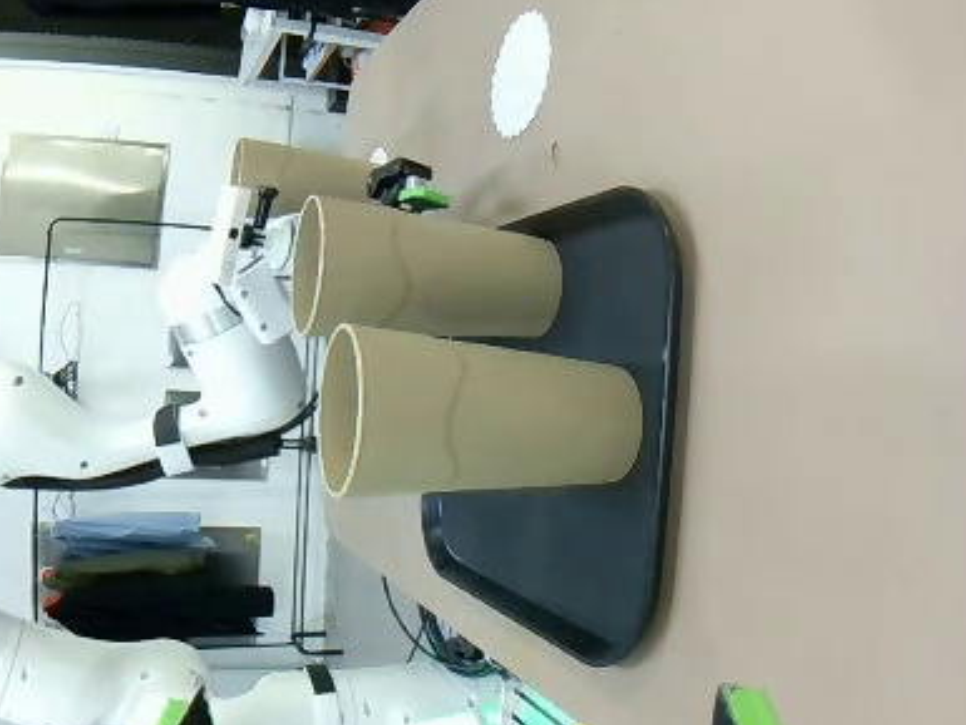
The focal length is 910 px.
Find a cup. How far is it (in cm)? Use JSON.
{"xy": [422, 412], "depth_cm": 42.1}
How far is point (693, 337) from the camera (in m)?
0.438
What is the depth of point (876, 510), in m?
0.324
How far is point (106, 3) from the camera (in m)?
2.175
